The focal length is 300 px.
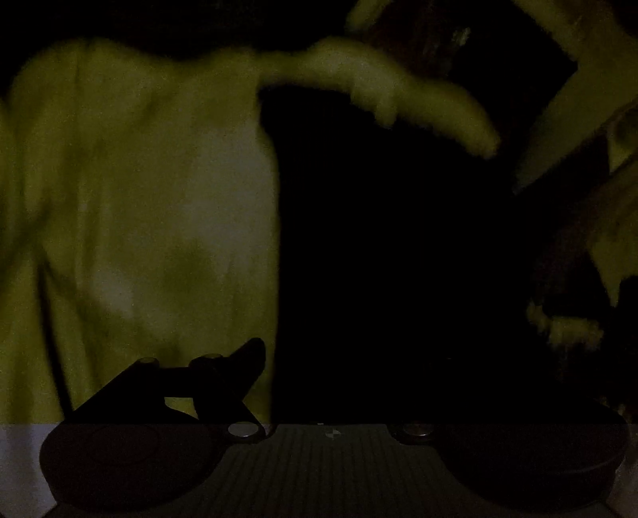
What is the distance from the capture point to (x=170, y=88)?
284 mm

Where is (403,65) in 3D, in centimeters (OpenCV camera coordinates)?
(39.6, -108.3, 126.1)

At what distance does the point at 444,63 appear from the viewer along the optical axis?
122.1 centimetres

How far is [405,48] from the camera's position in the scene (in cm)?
120.3

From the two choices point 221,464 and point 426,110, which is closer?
point 221,464

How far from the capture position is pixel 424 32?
1.107 meters

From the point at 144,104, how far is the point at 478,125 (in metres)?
0.713

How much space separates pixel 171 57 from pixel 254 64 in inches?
5.76

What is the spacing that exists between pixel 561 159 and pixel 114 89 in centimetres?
208.3

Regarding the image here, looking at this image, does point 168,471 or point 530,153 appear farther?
point 530,153

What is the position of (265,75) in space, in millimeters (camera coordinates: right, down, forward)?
(-103, -316, 396)

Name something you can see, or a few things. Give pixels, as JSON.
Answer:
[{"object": "pale bed sheet", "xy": [140, 199]}, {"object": "large black garment", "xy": [399, 238]}, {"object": "thin dark cable", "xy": [49, 330]}]

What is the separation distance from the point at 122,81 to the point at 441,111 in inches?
26.39

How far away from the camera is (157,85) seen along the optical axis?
0.273m

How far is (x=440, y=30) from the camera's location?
3.540ft

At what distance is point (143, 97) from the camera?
257mm

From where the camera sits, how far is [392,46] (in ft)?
3.996
